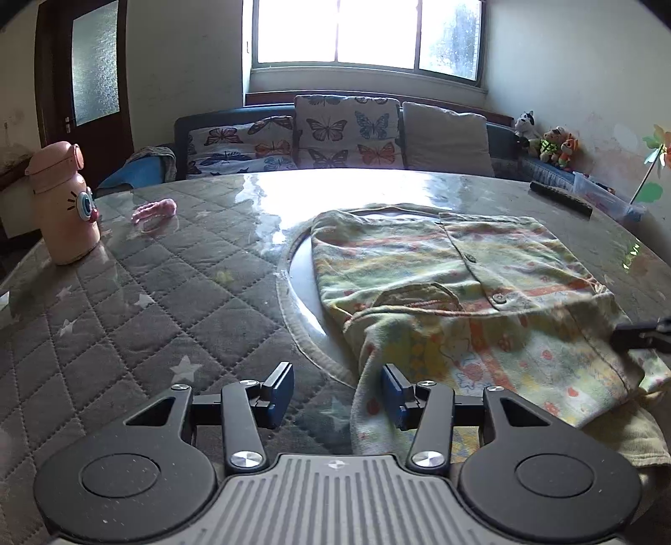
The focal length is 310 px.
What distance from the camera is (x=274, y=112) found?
5.000 ft

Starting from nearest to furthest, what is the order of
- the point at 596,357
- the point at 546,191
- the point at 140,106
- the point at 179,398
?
1. the point at 179,398
2. the point at 596,357
3. the point at 546,191
4. the point at 140,106

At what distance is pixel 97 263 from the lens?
0.933 feet

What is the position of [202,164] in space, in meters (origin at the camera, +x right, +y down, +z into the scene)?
(-0.700, -0.664, 1.393)

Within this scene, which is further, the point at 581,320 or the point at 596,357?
the point at 581,320

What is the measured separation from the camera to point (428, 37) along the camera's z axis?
1.947 metres

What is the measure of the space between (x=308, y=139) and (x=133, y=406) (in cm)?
167.4

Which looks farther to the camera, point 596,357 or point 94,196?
point 94,196

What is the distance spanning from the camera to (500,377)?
169 mm

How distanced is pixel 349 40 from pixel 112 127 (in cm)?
197.1

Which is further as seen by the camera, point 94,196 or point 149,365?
point 94,196

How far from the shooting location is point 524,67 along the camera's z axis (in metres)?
1.618

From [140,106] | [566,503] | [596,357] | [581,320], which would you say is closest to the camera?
[566,503]

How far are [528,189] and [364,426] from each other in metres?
0.664

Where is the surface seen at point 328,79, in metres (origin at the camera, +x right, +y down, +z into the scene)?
(-0.076, -1.667, 2.008)

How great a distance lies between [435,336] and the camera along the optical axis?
0.603 ft

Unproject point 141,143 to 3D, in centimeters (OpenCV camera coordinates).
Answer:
(-126.5, -96.6, 152.8)

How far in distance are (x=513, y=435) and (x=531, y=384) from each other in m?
0.131

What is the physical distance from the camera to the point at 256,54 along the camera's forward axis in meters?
1.877

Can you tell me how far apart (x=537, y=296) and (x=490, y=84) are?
2.869m

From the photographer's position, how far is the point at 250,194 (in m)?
0.437

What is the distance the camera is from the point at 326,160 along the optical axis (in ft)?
5.203

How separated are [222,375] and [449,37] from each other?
313.0 cm
